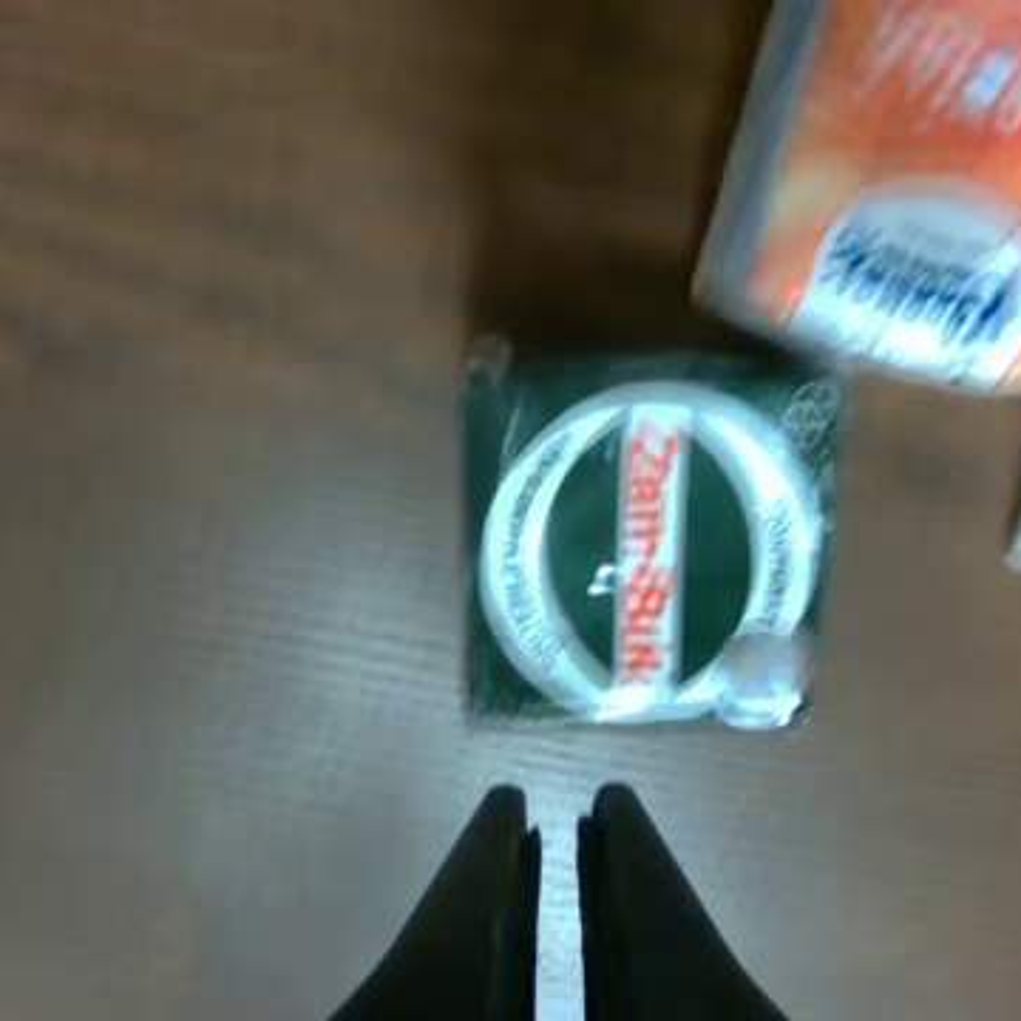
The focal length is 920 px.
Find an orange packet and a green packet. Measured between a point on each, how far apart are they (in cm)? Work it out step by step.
Orange packet: pixel (943, 112), depth ≈ 13.2 cm
Green packet: pixel (650, 458), depth ≈ 14.8 cm
Difference across the image ≈ 6.3 cm
Depth difference = 14.8 - 13.2 = 1.6 cm
Straight-line distance = √(difference across the image² + depth difference²) = √(6.3² + 1.6²) = 6.5 cm
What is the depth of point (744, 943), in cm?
19.8
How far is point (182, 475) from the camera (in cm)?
17.2
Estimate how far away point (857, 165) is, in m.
0.135
